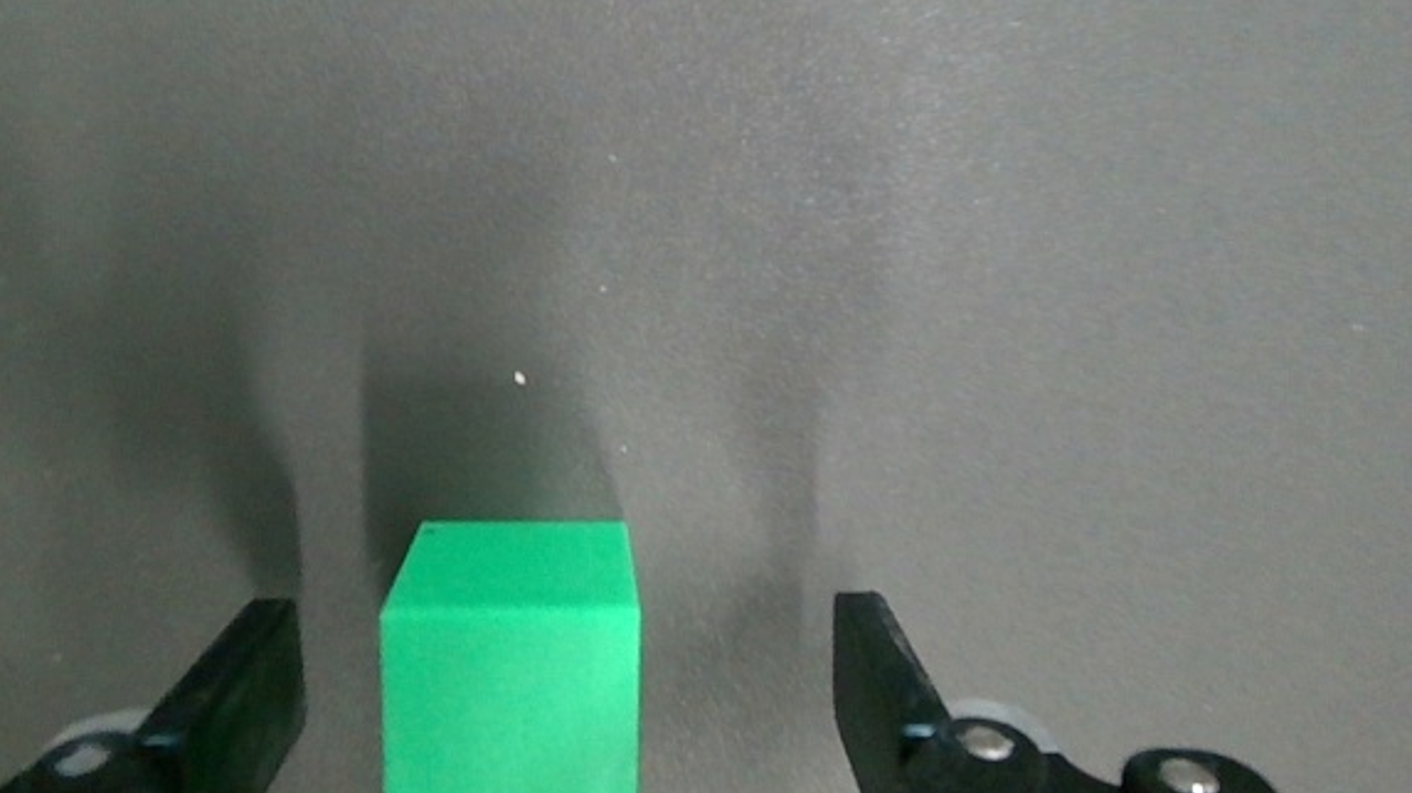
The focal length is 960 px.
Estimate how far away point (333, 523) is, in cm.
16.0
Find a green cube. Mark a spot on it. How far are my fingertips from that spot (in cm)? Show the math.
Where the fingertips would meet: pixel (571, 662), depth ≈ 16.4 cm
Green cube: pixel (511, 616), depth ≈ 12.4 cm
Ahead = object depth - fingertip depth = 12.4 - 16.4 = -4.0 cm
Right of the fingertips ≈ -0.5 cm
Down from the fingertips ≈ -2.1 cm
Distance = sqrt(ahead^2 + right^2 + down^2) = sqrt((-4.0)^2 + (-0.5)^2 + (-2.1)^2) = 4.5 cm
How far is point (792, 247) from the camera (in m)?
0.160
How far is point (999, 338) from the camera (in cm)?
16.4
